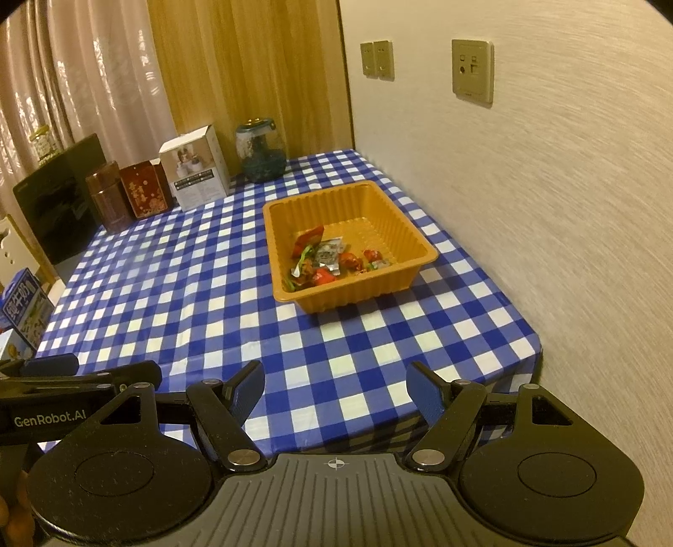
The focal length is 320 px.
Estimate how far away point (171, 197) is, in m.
0.795
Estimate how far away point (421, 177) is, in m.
0.568
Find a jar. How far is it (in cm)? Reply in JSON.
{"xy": [260, 149], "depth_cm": 72.2}
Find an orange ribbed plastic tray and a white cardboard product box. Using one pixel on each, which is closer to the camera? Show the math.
Orange ribbed plastic tray: at (356, 211), depth ≈ 59.2 cm
White cardboard product box: at (192, 160), depth ≈ 67.4 cm
Comparison: 59.2 < 67.4
Answer: orange ribbed plastic tray
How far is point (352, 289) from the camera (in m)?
0.399
